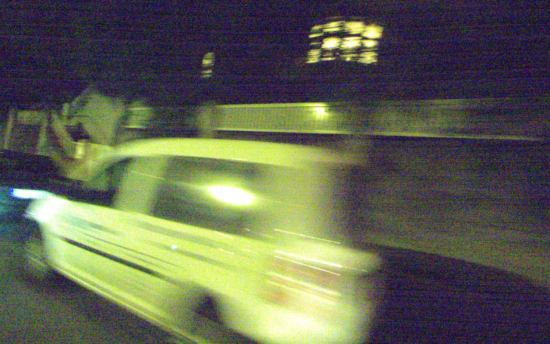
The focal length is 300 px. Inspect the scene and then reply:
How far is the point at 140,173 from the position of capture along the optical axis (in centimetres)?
272

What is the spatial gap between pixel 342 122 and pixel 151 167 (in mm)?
4411

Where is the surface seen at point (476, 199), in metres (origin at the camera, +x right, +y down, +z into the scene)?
(3.09, 0.41, 4.64)

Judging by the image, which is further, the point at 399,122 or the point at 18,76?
the point at 18,76

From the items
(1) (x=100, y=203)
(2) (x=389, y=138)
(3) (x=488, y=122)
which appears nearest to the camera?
(1) (x=100, y=203)

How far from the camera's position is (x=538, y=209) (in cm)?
435

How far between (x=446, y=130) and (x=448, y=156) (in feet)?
1.57

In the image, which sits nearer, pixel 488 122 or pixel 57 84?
pixel 488 122

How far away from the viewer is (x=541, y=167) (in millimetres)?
4363

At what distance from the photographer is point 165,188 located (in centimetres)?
254

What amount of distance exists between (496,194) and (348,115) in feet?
8.27

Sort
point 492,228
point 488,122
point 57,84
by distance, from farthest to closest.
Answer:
point 57,84
point 488,122
point 492,228

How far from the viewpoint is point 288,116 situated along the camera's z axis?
266 inches

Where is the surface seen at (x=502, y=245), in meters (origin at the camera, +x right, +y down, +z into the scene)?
(3.39, 1.06, 4.50)

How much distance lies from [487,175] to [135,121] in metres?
8.99

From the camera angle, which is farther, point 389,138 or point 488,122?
point 389,138

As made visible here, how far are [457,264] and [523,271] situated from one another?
81cm

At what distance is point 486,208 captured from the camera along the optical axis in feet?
15.2

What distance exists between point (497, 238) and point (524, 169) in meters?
1.04

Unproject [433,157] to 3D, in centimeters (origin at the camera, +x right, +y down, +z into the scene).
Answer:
(267, -23, 511)

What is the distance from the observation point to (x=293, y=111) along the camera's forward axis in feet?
22.1

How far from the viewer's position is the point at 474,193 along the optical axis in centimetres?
467

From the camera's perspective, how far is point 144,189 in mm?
2657
